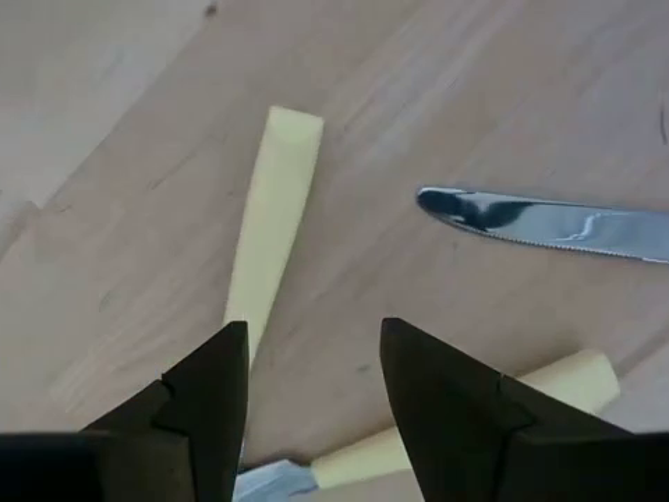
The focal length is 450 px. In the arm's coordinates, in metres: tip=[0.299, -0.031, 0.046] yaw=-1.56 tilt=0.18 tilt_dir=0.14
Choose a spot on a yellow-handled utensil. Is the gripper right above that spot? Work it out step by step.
Yellow-handled utensil: at (272, 221)
Spot straight below the gripper: (302, 288)
Gap right in the picture ≈ -0.010 m
Gap up in the picture ≈ 0.024 m
Picture right, in the arm's axes = (cos(yaw), sin(yaw)) = (cos(-1.56), sin(-1.56)) = (0.011, -1.000)
Picture up, in the arm's axes = (-sin(yaw), cos(yaw)) = (1.000, 0.011)
Move = gap right * picture right + gap up * picture up = -0.010 * (0.011, -1.000) + 0.024 * (1.000, 0.011) = (0.024, 0.010) m
New position = tip + move = (0.299, -0.031) + (0.024, 0.010) = (0.323, -0.021) m
Distance to move = sqrt(0.024^2 + 0.010^2) = 0.026 m
Lined up (within 0.02 m)? 0.026 >= 0.02, so no
